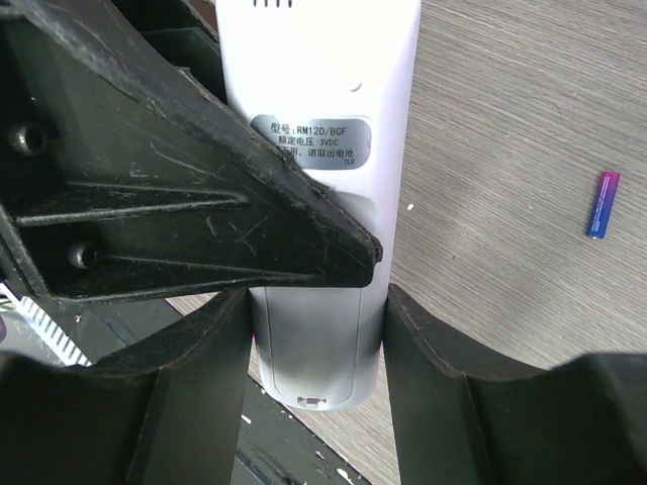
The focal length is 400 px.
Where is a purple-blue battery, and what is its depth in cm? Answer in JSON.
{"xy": [610, 179], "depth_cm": 24.6}
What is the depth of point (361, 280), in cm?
9.9
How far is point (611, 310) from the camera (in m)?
0.249
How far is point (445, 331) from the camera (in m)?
0.092
